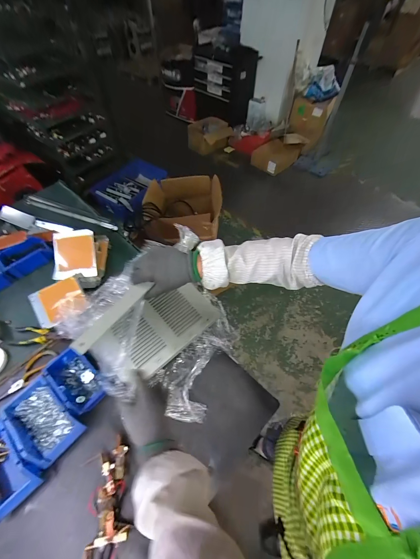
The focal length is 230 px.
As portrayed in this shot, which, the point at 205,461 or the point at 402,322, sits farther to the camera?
the point at 205,461

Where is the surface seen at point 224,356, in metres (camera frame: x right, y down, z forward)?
(0.044, 0.233, 0.696)

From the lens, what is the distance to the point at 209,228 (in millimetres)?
1505

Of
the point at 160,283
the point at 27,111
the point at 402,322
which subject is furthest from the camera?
the point at 27,111

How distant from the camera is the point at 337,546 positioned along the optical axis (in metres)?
0.183

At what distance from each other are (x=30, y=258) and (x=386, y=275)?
101.8 centimetres

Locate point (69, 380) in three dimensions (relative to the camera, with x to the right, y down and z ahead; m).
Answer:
(-0.394, 0.283, 0.648)

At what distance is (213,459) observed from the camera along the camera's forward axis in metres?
0.555

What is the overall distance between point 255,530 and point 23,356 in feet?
3.919

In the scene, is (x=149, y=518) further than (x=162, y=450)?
No

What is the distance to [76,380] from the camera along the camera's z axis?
2.132 ft

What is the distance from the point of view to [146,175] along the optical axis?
2372 mm

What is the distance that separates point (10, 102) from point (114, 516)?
2618 millimetres

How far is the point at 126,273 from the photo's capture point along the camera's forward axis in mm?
710

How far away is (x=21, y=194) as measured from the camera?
164.1 centimetres

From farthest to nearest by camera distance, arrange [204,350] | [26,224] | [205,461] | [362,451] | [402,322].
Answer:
[26,224]
[204,350]
[205,461]
[402,322]
[362,451]

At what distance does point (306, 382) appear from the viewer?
1.334 m

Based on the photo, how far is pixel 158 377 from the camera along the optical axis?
2.049ft

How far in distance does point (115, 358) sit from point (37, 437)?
9.88 inches

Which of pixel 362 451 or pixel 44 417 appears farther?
pixel 44 417

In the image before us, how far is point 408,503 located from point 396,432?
0.151 ft

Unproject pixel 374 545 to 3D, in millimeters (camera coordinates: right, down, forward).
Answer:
(114, 185, 158)

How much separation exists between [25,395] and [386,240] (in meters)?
0.831
